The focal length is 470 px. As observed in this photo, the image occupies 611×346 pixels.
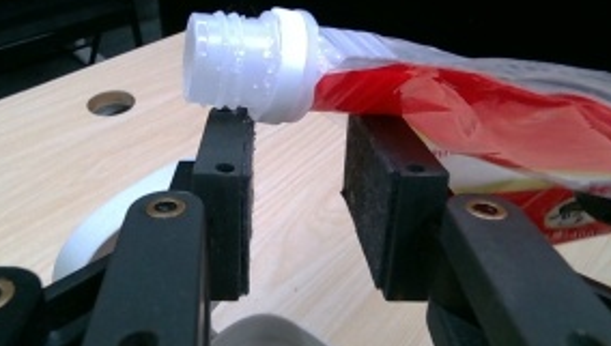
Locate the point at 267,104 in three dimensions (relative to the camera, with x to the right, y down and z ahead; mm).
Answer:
(-8, -15, 99)

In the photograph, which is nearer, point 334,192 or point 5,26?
point 334,192

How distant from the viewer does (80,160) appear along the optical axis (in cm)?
40.7

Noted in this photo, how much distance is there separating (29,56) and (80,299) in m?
1.180

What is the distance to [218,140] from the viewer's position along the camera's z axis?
90 mm

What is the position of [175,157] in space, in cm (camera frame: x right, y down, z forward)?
(-12.0, -1.4, 42.5)

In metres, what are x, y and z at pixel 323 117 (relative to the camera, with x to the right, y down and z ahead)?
(0.019, -0.061, 0.502)

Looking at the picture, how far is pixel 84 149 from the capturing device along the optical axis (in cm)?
41.9

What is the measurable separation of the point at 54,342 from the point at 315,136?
41.7 cm

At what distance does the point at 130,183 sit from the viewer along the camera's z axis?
1.288 ft

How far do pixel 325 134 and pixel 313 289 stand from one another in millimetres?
186

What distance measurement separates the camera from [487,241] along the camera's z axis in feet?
0.231

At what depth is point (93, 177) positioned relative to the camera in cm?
39.4

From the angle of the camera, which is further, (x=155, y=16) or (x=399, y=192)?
(x=155, y=16)

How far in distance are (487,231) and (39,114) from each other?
0.483 metres

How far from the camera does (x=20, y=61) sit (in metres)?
1.020

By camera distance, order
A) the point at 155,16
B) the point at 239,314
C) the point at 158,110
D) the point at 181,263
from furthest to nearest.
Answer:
the point at 155,16 → the point at 158,110 → the point at 239,314 → the point at 181,263

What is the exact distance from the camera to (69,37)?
1.088 metres

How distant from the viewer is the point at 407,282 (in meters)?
0.090

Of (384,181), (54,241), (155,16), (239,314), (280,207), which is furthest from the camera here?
(155,16)

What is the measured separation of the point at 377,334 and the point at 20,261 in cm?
25.3

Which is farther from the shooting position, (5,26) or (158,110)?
(5,26)

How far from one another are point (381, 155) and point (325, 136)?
15.33 inches
